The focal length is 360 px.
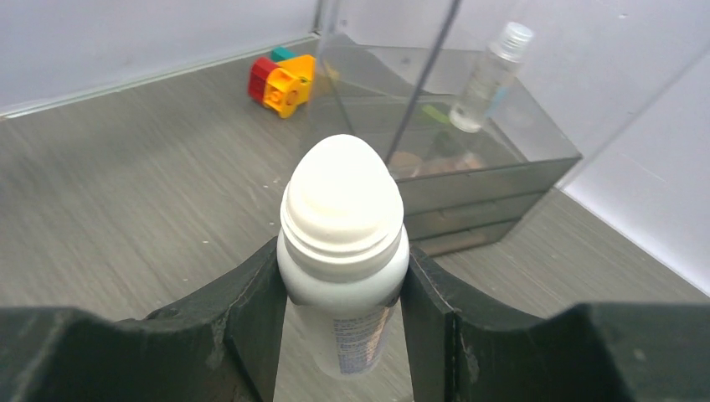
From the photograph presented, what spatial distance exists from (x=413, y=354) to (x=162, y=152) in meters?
0.422

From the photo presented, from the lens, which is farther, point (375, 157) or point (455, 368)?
point (375, 157)

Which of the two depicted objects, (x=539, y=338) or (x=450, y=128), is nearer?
(x=539, y=338)

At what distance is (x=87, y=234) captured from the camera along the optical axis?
350 millimetres

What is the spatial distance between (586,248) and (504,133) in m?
0.231

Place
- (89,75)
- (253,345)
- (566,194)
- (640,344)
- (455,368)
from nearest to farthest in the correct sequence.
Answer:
(640,344) < (455,368) < (253,345) < (89,75) < (566,194)

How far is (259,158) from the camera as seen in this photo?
470 millimetres

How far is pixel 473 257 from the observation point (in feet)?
1.493

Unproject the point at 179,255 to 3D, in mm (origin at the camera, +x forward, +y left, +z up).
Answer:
(360, 171, -50)

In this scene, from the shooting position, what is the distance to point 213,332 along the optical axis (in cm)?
6.4

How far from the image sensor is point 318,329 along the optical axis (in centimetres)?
13.1

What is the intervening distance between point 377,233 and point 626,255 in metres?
0.593

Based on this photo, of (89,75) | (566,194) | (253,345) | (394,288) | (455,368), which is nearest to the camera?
(455,368)

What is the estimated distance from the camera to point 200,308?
0.256 ft

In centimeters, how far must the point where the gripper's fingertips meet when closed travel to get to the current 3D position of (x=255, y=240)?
26.3

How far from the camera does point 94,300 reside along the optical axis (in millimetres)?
316

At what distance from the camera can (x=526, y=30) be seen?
0.350 metres

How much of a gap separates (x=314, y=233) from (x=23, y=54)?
0.576 meters

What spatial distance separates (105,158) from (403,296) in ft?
1.384

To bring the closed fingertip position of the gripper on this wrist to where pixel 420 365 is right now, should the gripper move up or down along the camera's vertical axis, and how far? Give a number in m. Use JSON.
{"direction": "down", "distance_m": 0.026}

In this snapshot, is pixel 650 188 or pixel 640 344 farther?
pixel 650 188

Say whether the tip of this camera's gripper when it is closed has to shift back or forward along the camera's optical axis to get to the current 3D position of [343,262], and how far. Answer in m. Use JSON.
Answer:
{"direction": "back", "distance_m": 0.051}

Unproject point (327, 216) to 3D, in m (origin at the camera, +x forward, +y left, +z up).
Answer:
(0.095, 0.006, -0.003)

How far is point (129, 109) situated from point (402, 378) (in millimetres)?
460

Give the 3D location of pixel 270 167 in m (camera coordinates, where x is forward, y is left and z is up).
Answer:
(0.465, 0.103, 0.048)

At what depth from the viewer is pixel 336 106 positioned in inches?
12.98

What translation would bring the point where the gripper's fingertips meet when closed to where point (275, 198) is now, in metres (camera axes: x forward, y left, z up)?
(0.286, 0.087, 0.027)
